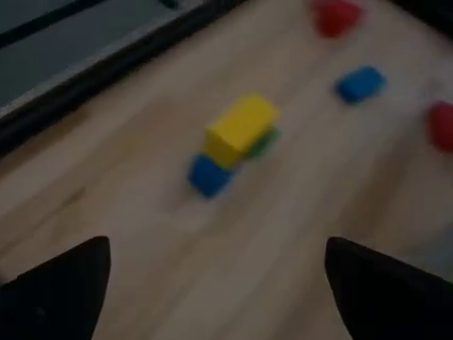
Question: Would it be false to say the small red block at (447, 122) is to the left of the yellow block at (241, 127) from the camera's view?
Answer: yes

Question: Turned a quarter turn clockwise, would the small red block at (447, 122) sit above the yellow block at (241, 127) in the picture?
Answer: no

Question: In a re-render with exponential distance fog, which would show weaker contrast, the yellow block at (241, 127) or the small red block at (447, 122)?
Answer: the small red block

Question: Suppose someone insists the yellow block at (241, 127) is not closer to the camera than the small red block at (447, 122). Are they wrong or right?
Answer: wrong

